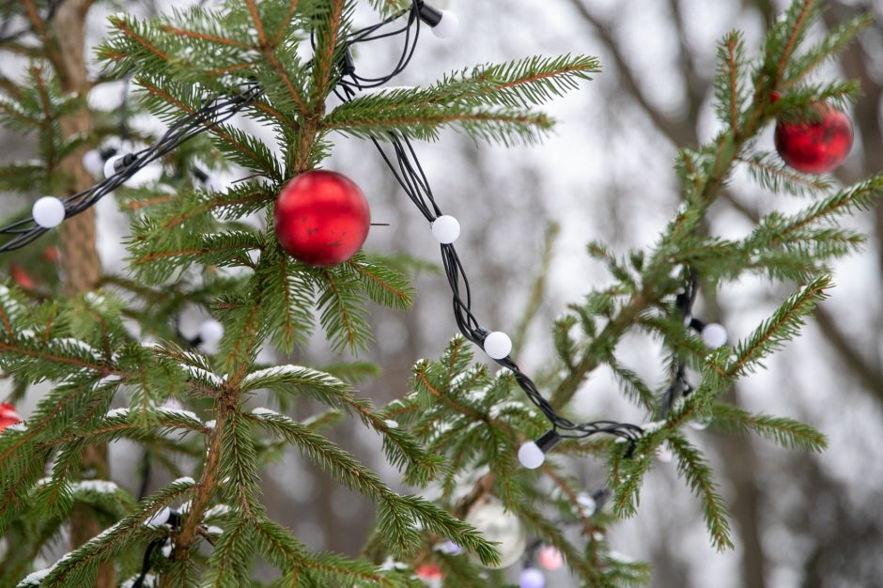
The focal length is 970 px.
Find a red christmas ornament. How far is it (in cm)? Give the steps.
Location: (321, 218)
Edges: (276, 206), (367, 230)
Apparent size = sqrt((367 - 276)**2 + (230 - 206)**2) = 94 px
Real size ~ 6.4 cm
Distance from the camera = focal length * real size / apparent size = 970 * 6.4 / 94 = 66.0 cm
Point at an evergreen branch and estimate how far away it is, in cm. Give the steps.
Location: (437, 121)
Edges: (324, 121), (551, 125)
Apparent size = sqrt((551 - 324)**2 + (125 - 121)**2) = 227 px
Real size ~ 15.8 cm
Distance from the camera = focal length * real size / apparent size = 970 * 15.8 / 227 = 67.5 cm
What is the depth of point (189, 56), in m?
0.596
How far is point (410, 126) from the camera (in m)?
0.662
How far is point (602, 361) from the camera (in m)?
0.959
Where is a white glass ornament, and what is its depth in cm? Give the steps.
Location: (499, 529)
Edges: (478, 502), (520, 558)
Apparent size = sqrt((520 - 478)**2 + (558 - 502)**2) = 70 px
Real size ~ 7.3 cm
Distance from the camera = focal length * real size / apparent size = 970 * 7.3 / 70 = 101.2 cm
